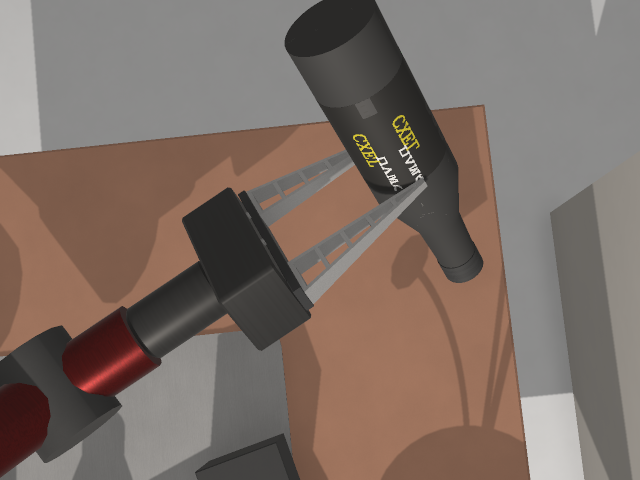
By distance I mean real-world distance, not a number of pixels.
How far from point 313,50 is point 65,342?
256mm

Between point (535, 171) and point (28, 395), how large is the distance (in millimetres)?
1154

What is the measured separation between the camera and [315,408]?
738 mm

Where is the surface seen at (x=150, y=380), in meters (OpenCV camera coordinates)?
(-0.130, 0.108, 0.741)

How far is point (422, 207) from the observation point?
2.079 ft

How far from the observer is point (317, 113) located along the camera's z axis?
5.345 ft

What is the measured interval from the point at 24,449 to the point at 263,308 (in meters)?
0.17

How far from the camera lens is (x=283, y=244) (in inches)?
29.63

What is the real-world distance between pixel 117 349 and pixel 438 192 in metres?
0.23

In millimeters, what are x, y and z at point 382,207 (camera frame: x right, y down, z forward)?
(40, -21, 616)

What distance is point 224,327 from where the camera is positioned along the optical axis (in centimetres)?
74.7

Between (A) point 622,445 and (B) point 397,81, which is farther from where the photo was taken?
(A) point 622,445

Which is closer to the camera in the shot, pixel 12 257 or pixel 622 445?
pixel 12 257

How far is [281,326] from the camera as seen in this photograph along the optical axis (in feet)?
2.02

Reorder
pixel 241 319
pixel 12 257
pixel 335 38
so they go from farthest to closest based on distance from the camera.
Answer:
pixel 12 257, pixel 241 319, pixel 335 38

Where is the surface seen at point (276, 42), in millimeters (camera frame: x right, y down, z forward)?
(-74, -338, 1646)

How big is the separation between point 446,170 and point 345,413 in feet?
0.71

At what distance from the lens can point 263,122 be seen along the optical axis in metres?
1.63

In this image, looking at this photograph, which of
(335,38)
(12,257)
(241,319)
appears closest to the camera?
(335,38)

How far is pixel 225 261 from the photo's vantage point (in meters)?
0.61

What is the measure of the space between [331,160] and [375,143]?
0.08 metres

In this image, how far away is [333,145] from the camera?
0.76 m

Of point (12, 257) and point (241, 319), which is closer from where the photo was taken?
point (241, 319)
